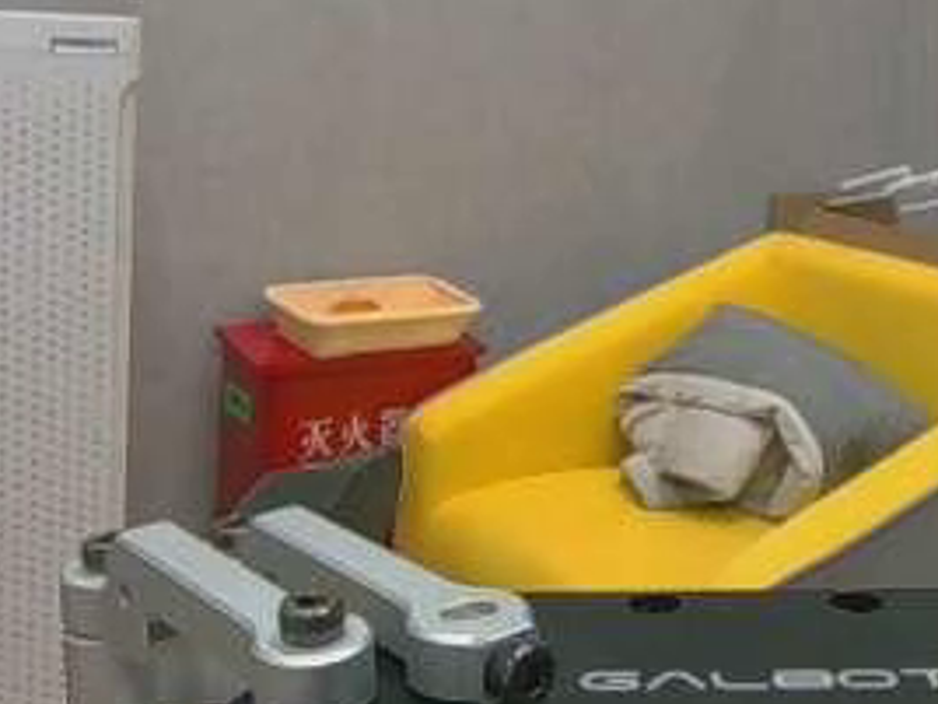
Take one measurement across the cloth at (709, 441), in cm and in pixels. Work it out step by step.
True size ≈ 35.8 cm
Opposite edges: (633, 493), (840, 355)
Size in pixels = √((840 - 633)² + (493 - 355)²) = 249 px
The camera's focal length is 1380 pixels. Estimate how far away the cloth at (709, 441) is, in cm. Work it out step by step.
Distance = focal length · true size / size in pixels = 1380 · 35.8 / 249 = 198.4 cm
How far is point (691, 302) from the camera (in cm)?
223.8
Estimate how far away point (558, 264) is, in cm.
243.1
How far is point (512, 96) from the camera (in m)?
2.34
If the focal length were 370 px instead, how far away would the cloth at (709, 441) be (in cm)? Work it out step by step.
Distance = focal length · true size / size in pixels = 370 · 35.8 / 249 = 53.2 cm
